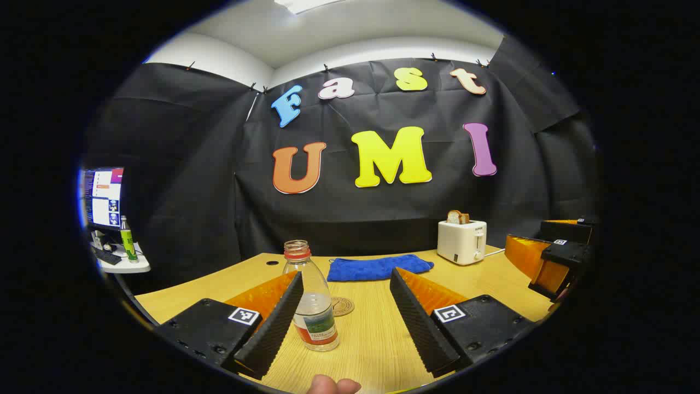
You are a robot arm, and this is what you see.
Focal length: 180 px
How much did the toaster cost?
The photo doesn't show what the toaster cost, so I can't tell.
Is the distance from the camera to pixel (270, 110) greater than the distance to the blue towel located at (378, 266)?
Yes
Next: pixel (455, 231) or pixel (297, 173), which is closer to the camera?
Should be pixel (455, 231).
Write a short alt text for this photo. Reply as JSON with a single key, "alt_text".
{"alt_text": "Fisheye view from a gripper over a wooden table, with colorful letters on a black curtain behind it"}
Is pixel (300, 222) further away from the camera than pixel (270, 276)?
Yes
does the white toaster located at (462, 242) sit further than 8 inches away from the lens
Yes
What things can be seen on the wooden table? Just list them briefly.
Plastic bottle, blue cloth, white toaster with bread, round coaster-like disc
